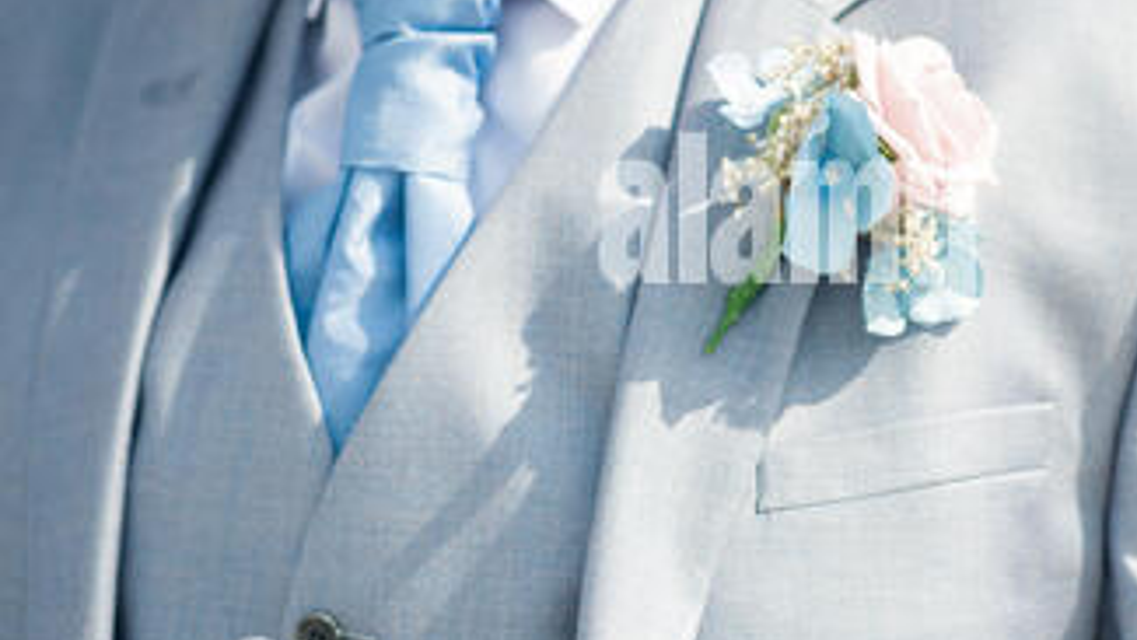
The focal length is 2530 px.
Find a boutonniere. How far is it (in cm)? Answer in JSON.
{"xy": [862, 173], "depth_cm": 86.6}
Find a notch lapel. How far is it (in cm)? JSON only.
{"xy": [666, 333], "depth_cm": 87.2}
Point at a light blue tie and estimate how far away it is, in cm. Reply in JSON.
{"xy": [397, 159], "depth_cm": 90.9}
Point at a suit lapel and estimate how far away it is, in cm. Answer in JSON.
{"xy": [131, 257], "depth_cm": 91.4}
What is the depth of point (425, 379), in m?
0.868
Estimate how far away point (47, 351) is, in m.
0.913
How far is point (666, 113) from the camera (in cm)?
90.3
